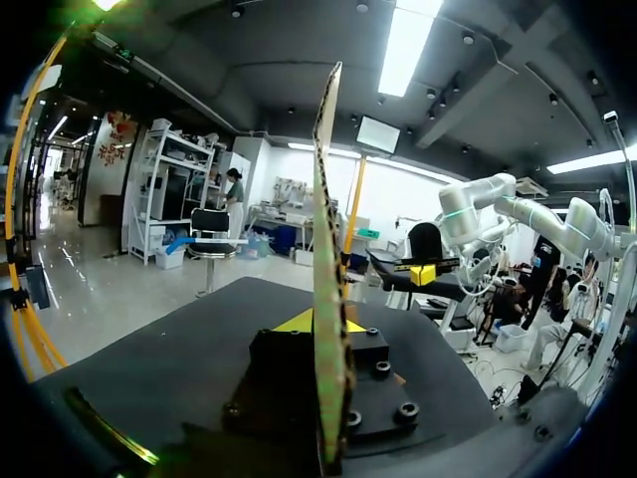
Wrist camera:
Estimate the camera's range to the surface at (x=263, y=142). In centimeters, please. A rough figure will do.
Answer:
460
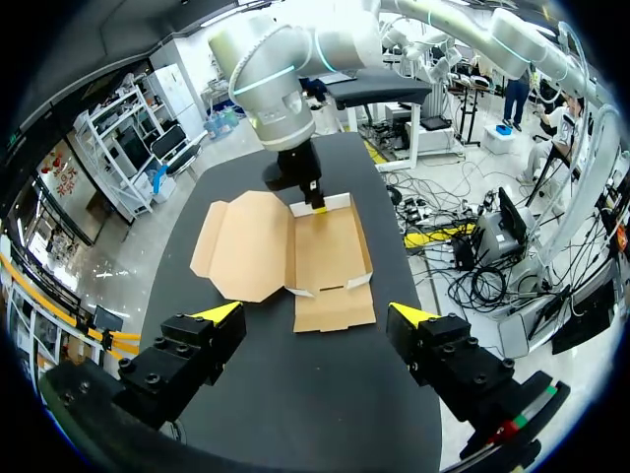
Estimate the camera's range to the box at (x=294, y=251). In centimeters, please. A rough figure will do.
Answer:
43
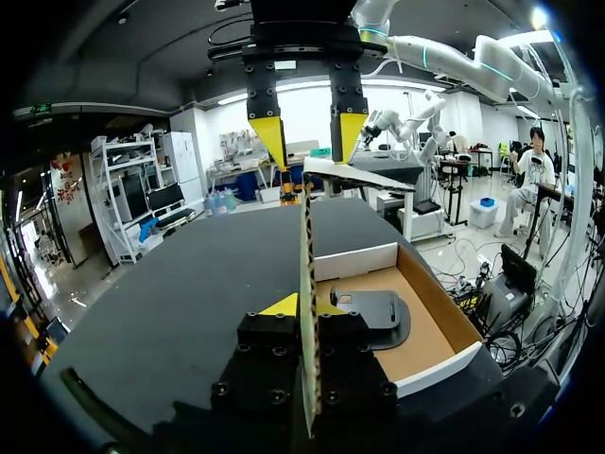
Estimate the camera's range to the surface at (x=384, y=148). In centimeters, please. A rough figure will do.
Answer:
385
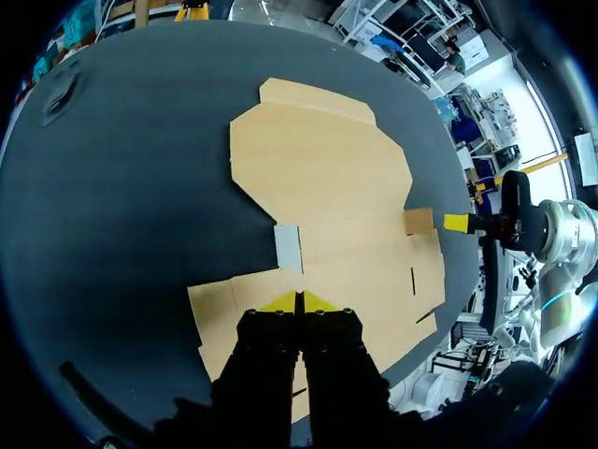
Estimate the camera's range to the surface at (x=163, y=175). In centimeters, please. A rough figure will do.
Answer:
14
